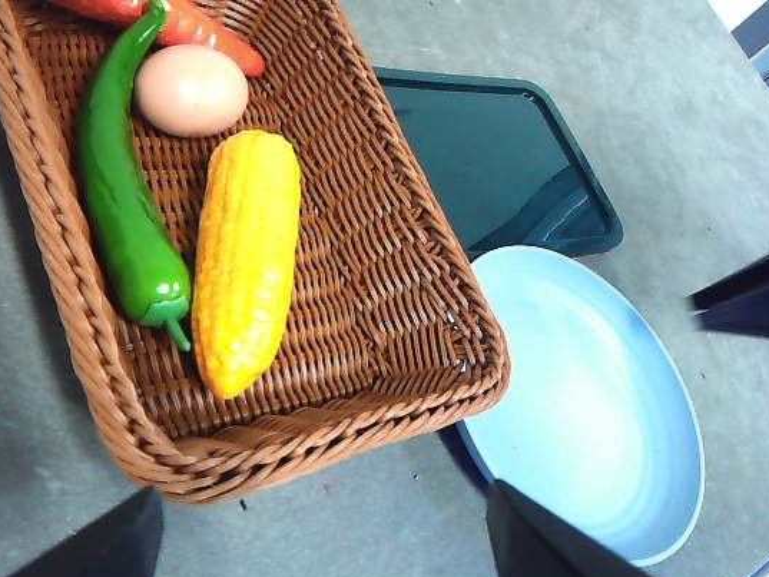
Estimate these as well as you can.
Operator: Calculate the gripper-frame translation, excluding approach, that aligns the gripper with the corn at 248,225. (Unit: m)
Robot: Left: 0.036 m / up: 0.019 m
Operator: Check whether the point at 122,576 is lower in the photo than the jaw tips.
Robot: Yes
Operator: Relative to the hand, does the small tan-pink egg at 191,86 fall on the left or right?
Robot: Left
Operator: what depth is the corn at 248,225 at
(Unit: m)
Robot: Around 0.289 m
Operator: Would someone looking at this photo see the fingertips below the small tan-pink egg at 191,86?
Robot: Yes
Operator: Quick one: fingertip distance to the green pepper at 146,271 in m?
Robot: Around 0.173 m
